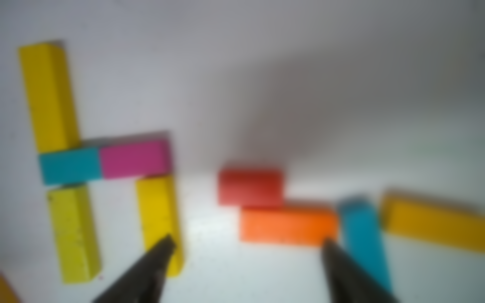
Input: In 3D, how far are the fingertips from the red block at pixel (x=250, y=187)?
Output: 0.063 metres.
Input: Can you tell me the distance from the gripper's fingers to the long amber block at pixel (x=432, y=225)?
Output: 0.178 metres.
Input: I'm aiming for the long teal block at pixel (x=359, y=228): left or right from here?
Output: Right.
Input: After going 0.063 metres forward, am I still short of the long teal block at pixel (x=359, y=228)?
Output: No.
